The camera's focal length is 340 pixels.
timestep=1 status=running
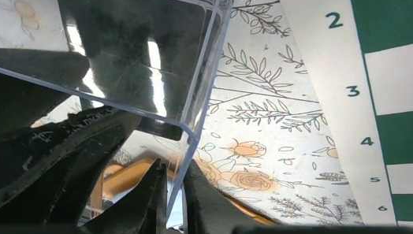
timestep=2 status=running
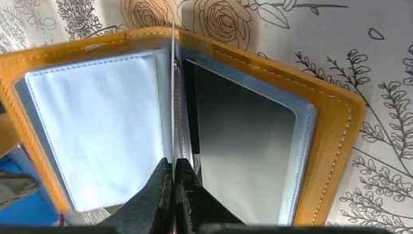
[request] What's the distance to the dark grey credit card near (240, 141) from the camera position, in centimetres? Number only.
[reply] 14.2
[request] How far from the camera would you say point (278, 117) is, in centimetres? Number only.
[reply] 12.4
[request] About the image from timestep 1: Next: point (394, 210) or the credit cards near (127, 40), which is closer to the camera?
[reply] credit cards near (127, 40)
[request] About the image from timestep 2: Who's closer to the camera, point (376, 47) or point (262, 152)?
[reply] point (376, 47)
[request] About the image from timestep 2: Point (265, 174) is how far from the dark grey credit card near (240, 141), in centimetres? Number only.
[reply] 1.7
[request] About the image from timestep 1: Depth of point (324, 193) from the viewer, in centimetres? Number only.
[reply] 22.5
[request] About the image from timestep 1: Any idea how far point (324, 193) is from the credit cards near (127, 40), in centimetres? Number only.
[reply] 16.1
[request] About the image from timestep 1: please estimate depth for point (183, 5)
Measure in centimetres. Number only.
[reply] 12.4
